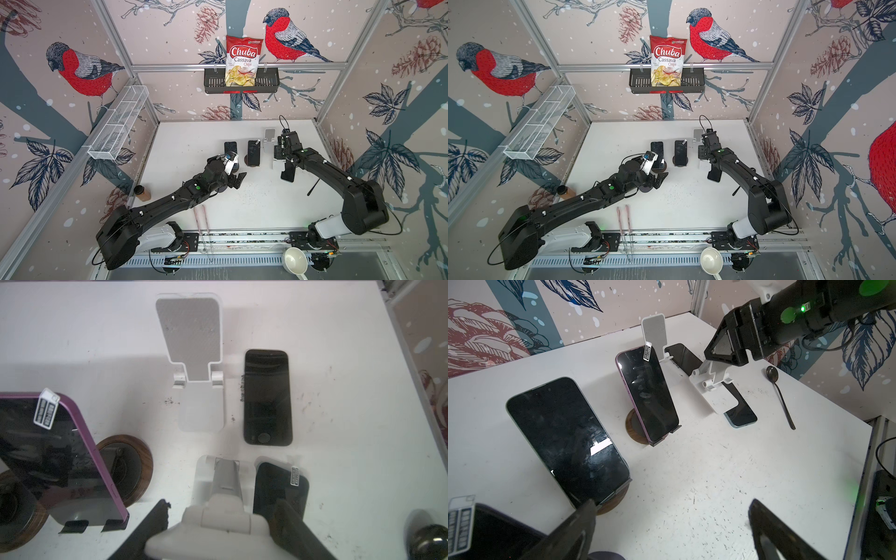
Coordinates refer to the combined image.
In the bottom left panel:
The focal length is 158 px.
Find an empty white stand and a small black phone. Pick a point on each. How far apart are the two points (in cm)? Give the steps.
Empty white stand: at (194, 352), depth ≈ 18.2 cm
Small black phone: at (266, 396), depth ≈ 24.5 cm
Gap in the image plane ≈ 10.9 cm
Depth gap = 24.5 - 18.2 = 6.3 cm
Distance = √(gap in the image plane² + depth gap²) = √(10.9² + 6.3²) = 12.6 cm
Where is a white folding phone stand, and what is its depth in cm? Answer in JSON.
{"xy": [218, 522], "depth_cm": 7.8}
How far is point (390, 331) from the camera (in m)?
0.290
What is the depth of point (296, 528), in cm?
6.9
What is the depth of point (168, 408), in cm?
24.3
